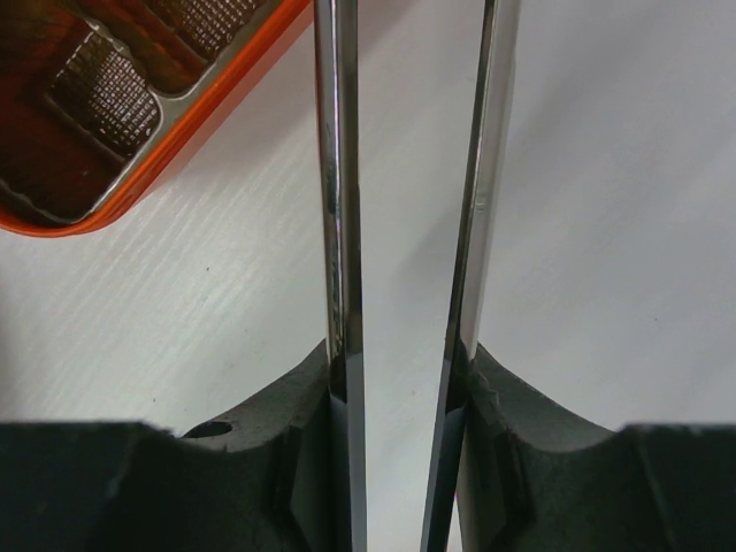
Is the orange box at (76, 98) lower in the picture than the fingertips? No.
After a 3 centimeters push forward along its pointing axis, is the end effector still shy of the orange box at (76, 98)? Yes.
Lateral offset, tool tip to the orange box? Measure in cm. left 10.2
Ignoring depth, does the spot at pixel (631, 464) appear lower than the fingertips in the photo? Yes.
